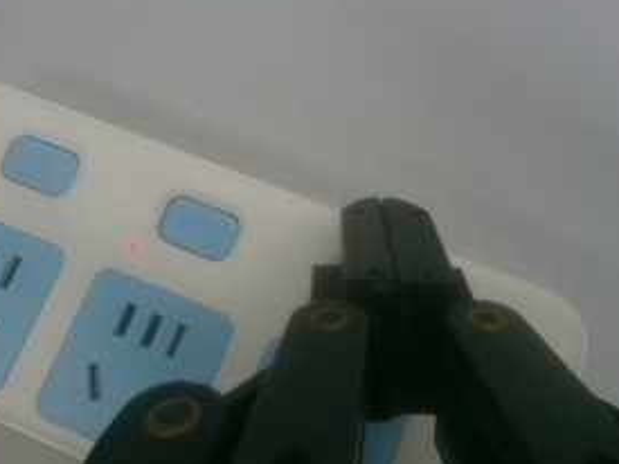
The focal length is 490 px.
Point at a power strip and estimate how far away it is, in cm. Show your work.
Pixel: (86, 264)
Edges: (29, 436), (140, 139)
Apparent size = √((140 - 29)² + (436 - 139)²) = 317 px
Actual size ≈ 6.9 cm
Depth = focal length · actual size / apparent size = 490 · 6.9 / 317 = 10.7 cm
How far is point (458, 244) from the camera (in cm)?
14.1
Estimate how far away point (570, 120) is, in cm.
14.9
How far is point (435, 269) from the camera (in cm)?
8.0
